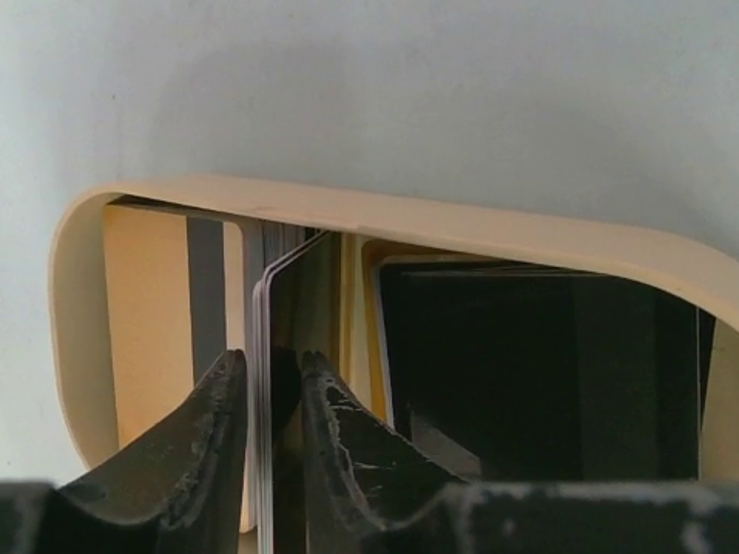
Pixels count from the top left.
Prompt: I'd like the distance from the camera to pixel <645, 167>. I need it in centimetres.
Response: 14.3 cm

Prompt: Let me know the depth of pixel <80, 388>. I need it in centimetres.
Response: 20.0 cm

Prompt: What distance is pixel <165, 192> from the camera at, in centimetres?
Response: 15.8 cm

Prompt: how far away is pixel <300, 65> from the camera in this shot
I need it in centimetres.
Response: 17.9 cm

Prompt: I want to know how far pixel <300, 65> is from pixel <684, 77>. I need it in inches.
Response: 3.6 in

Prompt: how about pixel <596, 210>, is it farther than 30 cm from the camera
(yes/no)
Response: no

